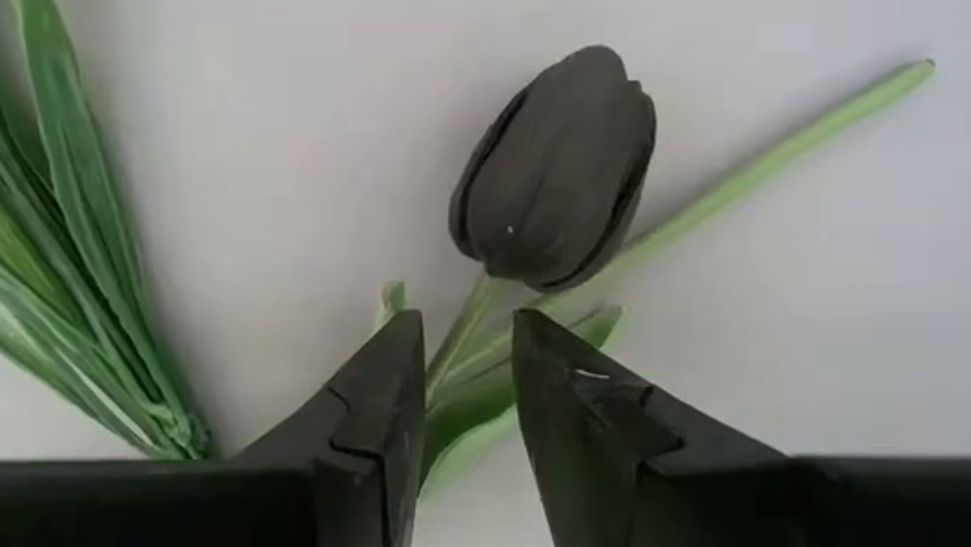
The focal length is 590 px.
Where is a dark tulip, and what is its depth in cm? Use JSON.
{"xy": [543, 205], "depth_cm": 10.5}
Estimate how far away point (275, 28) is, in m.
0.128
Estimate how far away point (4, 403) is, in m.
0.145
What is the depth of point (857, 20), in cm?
12.2
